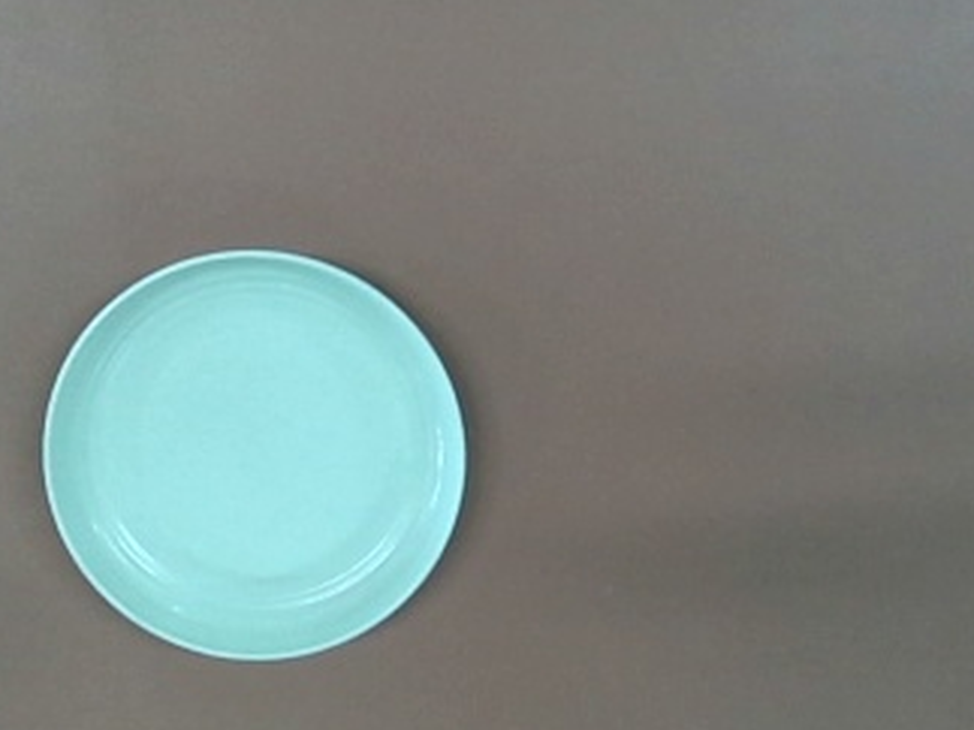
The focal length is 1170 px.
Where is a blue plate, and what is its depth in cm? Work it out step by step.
Pixel: (257, 444)
Edges: (43, 455), (462, 455)
Apparent size = 462 - 43 = 419 px
True size ≈ 19.7 cm
Distance = focal length × true size / apparent size = 1170 × 19.7 / 419 = 55.0 cm
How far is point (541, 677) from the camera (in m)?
0.59
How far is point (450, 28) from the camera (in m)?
0.54
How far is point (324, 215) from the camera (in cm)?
55.1
